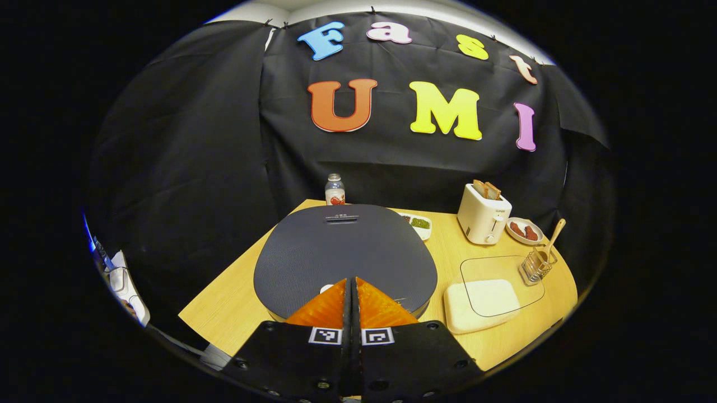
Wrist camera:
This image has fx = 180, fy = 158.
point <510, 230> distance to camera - 0.491 meters
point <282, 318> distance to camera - 0.109 meters
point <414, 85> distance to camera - 0.607 meters
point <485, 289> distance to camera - 0.261 meters
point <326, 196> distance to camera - 0.563 meters
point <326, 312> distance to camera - 0.089 meters
